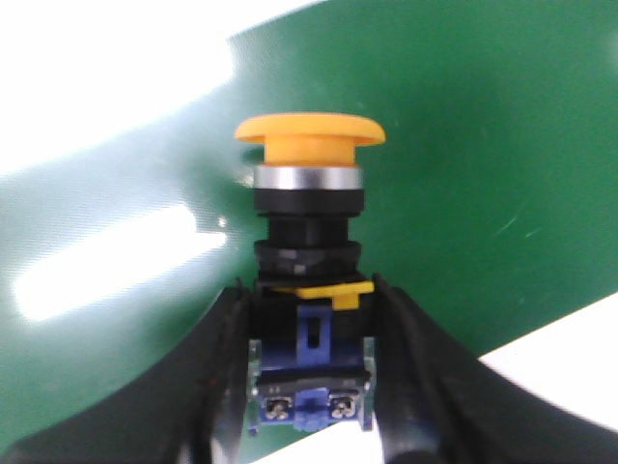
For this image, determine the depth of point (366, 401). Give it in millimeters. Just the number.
115
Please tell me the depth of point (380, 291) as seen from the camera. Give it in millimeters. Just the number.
116
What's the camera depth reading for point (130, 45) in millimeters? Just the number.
152
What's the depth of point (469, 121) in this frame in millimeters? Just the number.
165
